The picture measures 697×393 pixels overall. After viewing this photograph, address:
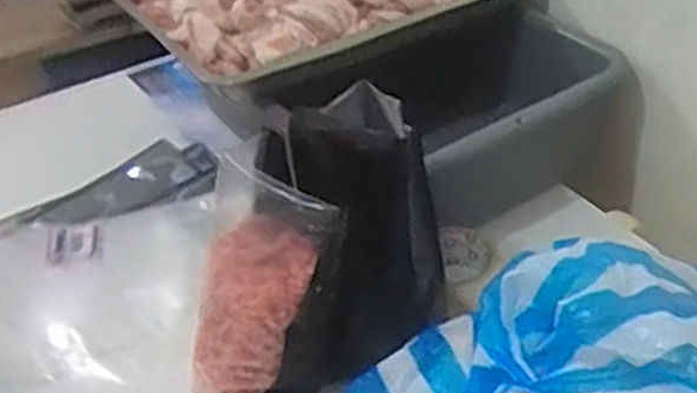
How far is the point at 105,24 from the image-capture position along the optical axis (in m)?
2.09

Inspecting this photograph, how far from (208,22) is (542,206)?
16.70 inches

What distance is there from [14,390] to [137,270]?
16.7 cm

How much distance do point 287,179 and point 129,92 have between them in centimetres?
69.8

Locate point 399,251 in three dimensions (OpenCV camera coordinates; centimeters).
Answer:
(4.3, 4.7, 73.6)

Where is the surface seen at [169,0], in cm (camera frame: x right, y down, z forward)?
(-20.4, -22.6, 107.2)

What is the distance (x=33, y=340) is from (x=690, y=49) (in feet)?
2.42

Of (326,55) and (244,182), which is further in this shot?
(326,55)

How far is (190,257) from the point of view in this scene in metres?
0.93

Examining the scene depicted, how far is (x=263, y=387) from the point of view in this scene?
0.72 metres

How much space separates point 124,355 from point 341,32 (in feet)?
1.34

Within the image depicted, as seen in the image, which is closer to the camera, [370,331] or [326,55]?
[370,331]

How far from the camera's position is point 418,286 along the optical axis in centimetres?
75.8

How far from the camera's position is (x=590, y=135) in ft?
3.36

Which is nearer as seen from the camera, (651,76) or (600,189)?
(651,76)

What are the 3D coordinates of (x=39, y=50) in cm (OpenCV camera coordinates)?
(-73.0, -34.5, 224.9)

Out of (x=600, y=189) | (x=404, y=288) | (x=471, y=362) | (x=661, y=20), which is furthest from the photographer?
(x=600, y=189)

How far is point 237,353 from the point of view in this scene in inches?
28.09

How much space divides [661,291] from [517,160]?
40.3cm

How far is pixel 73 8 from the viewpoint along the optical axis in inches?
78.03

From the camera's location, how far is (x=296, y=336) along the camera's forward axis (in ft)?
2.48

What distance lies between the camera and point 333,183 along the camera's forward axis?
0.73m

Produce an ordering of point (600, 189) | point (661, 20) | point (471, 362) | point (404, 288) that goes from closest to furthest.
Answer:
point (471, 362), point (404, 288), point (661, 20), point (600, 189)
